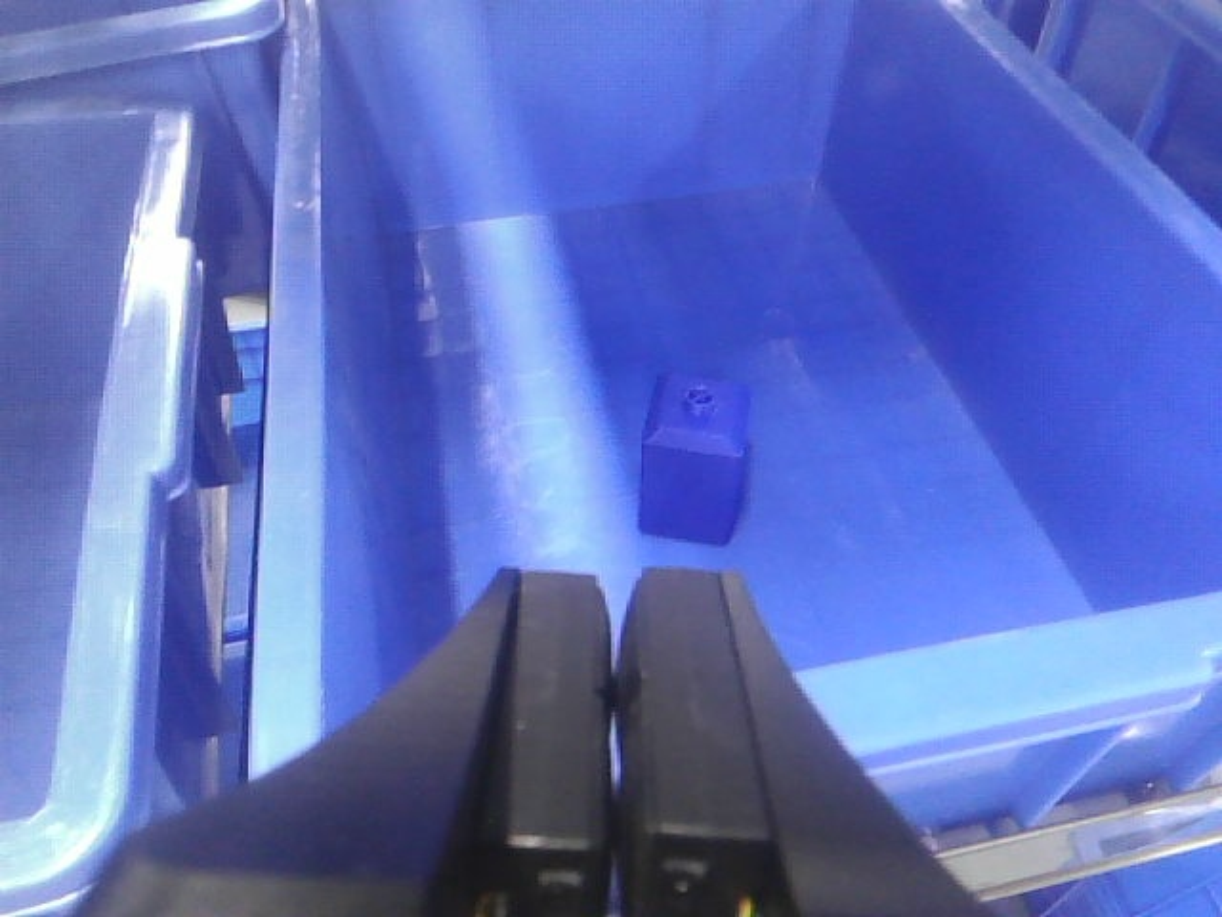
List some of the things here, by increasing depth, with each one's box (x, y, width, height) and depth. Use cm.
small blue block: [638, 374, 112, 170], 40.5 cm
blue plastic bin: [0, 0, 283, 308], 44.7 cm
blue plastic bin: [0, 109, 200, 804], 47.3 cm
blue plastic bin: [250, 0, 972, 827], 49.3 cm

